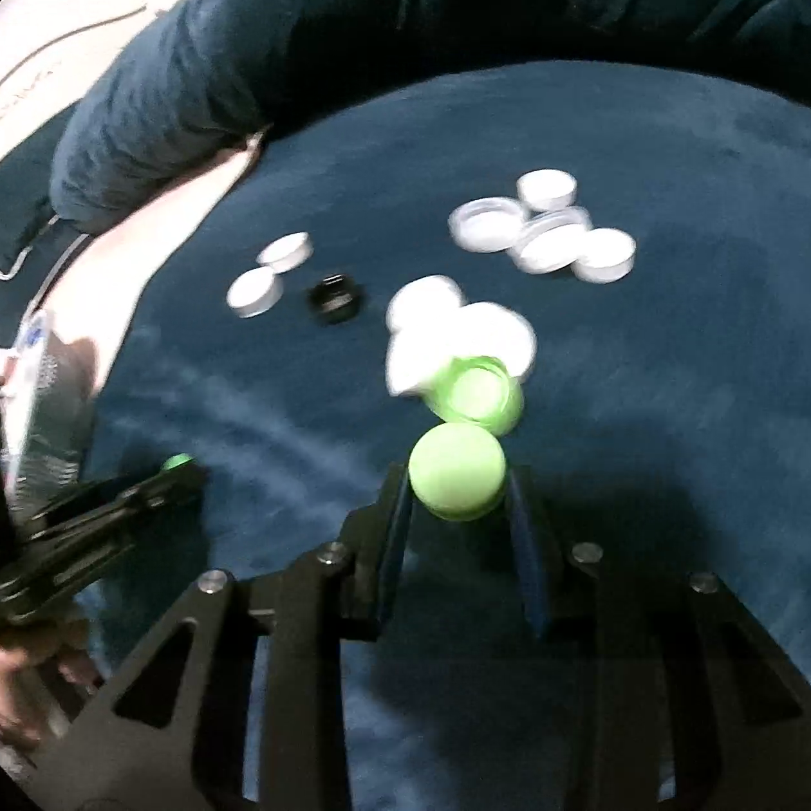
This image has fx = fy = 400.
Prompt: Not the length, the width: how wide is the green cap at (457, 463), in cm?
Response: 3.0 centimeters.

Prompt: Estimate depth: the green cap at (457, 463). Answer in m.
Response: 0.120 meters.

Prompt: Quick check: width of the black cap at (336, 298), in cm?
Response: 2.8 centimeters.

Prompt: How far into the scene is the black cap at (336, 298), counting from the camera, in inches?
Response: 8.1 inches.

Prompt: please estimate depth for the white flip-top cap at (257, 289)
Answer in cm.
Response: 22.9 centimeters.

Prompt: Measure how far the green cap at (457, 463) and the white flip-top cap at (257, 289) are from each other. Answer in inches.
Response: 7.5 inches.

